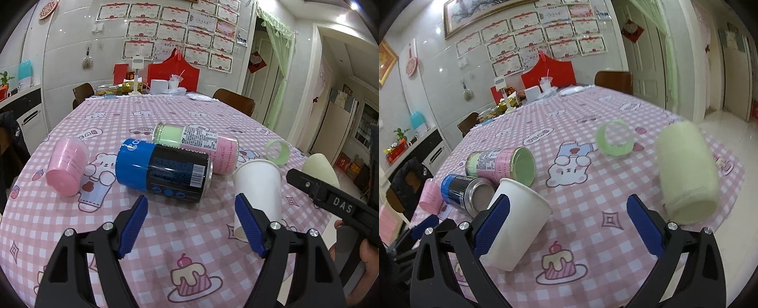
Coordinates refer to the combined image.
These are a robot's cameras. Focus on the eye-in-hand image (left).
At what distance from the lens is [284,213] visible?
0.190m

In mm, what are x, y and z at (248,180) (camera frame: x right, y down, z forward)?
(69, 26, 164)

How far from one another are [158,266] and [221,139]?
0.189m

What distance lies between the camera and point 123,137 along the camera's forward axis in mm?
308

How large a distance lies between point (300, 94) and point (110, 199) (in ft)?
7.863

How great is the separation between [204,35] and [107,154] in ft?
4.694

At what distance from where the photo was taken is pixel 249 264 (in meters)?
0.120

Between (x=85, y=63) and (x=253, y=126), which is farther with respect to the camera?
(x=85, y=63)

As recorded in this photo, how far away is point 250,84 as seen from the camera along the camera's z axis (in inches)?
81.40

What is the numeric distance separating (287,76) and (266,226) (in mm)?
2456

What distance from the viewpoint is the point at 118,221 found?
0.073m

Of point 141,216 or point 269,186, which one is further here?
point 269,186

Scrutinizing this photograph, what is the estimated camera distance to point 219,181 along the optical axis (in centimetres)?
23.7

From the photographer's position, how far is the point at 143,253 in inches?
4.71

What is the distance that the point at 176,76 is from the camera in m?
0.860

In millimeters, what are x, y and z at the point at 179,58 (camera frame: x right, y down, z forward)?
(-80, -759, 916)

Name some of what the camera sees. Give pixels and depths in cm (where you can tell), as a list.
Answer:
- pink-and-green can (196, 148)
- white paper cup (258, 190): 14.9 cm
- blue-and-black can (164, 170): 15.5 cm
- pink cup (66, 166): 13.3 cm

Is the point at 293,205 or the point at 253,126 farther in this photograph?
the point at 253,126
